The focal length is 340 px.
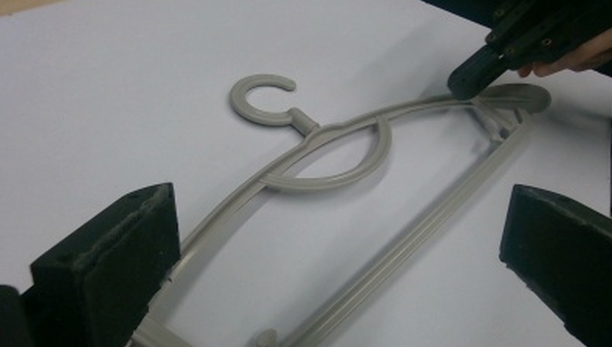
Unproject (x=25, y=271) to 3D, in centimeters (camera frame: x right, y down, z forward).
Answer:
(-13.8, 4.9, 16.6)

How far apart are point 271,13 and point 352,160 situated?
0.729ft

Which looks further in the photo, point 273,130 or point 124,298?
point 273,130

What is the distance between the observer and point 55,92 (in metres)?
0.248

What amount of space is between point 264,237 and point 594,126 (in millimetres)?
352

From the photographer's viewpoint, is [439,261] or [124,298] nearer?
[124,298]

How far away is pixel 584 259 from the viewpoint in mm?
69

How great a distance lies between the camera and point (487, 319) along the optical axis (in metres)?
0.189

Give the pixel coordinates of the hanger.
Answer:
(319, 183)

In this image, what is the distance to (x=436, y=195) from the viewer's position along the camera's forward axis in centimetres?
24.2

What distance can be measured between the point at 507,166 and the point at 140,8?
376mm

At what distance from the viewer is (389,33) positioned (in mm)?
387

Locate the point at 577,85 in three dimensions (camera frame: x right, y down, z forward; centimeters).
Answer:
(31.1, -10.1, 37.9)

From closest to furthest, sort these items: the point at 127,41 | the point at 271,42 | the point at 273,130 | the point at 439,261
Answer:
the point at 439,261 < the point at 273,130 < the point at 127,41 < the point at 271,42

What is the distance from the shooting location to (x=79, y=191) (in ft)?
0.655

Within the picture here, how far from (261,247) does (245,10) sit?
0.942ft

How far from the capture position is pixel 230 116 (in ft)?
0.855

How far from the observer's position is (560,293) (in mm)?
75
